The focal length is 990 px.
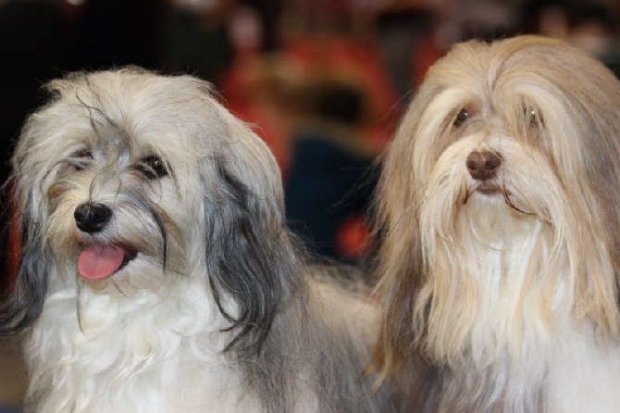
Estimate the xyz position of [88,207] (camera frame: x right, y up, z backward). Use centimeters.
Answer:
(-46, 0, -206)

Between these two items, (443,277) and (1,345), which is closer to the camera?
(443,277)

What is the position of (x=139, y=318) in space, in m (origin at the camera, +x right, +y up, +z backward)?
(-0.38, -0.25, -2.21)

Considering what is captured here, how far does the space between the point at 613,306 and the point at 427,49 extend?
2888 mm

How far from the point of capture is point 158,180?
2.16 m

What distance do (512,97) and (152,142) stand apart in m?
0.79

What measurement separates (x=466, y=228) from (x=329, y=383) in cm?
51

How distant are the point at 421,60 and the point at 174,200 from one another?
2.68 metres

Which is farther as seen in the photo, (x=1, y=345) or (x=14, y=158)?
(x=1, y=345)

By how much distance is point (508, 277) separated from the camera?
2.18 meters

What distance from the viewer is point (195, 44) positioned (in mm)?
4785

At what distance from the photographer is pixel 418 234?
2.24 metres

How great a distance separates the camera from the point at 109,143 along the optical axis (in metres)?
2.19

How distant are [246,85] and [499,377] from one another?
271 centimetres

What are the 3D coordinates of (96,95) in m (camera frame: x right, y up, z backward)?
(-0.48, 0.25, -2.21)

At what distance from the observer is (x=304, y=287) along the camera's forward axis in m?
2.30

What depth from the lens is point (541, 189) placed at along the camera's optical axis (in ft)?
6.78

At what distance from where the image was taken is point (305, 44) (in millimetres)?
5098

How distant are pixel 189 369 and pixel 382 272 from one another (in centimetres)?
55

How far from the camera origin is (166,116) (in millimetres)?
2162
